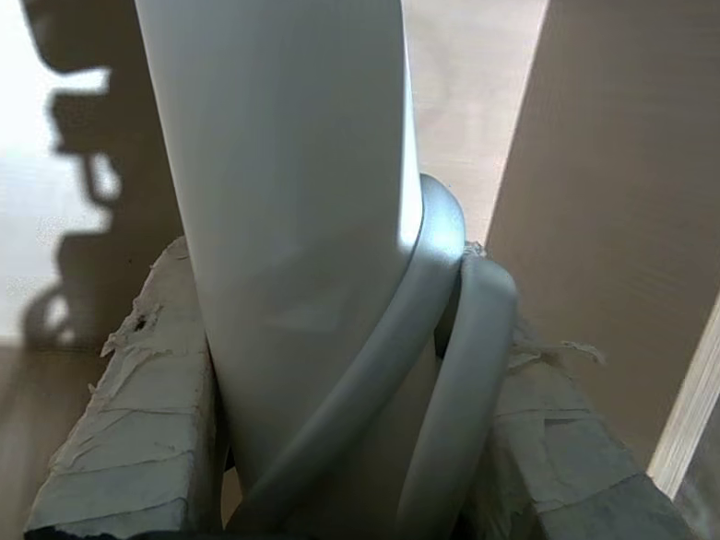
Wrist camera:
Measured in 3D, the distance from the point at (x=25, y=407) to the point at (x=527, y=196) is 0.23 metres.
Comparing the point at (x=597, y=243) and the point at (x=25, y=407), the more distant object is the point at (x=597, y=243).
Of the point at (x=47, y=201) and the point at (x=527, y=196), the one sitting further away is the point at (x=527, y=196).
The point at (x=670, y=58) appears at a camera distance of 0.22 metres.
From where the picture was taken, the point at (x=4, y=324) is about 0.23 metres away.
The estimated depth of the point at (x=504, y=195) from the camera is 0.30 metres.
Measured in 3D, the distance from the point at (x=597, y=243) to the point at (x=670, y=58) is 0.07 metres.
